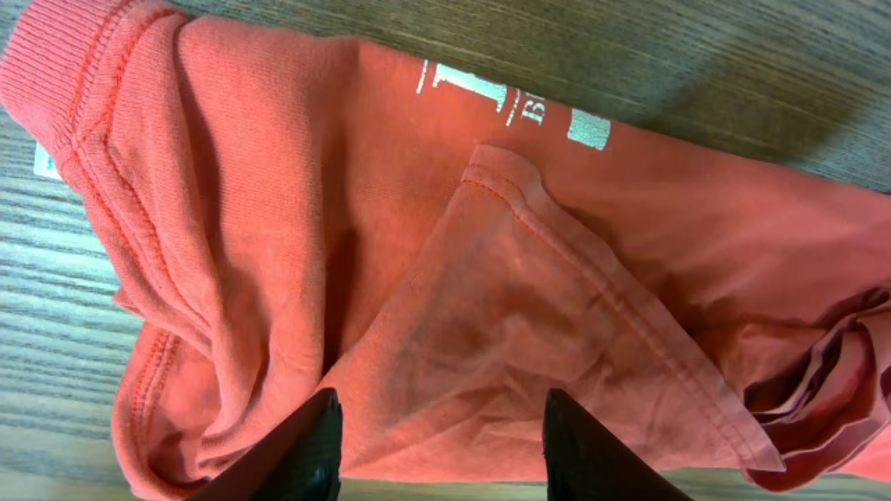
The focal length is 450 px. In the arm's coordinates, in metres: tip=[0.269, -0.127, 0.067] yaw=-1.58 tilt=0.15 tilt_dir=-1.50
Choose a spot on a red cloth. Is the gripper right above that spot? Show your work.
Red cloth: pixel (397, 235)
Where the gripper would land: (417, 283)
Gap right in the image ≈ -0.006 m
Gap up in the image ≈ 0.011 m
Image right, in the arm's axes = (cos(yaw), sin(yaw)) = (cos(-1.58), sin(-1.58)) = (-0.009, -1.000)
Image up, in the arm's axes = (-sin(yaw), cos(yaw)) = (1.000, -0.009)
Move = gap right × image right + gap up × image up = -0.006 × (-0.009, -1.000) + 0.011 × (1.000, -0.009) = (0.011, 0.006) m
Target = tip + move = (0.269, -0.127) + (0.011, 0.006) = (0.280, -0.121) m
Distance to move = √(0.011² + 0.006²) = 0.013 m
Lined up (within 0.02 m)? 0.013 < 0.02, so yes
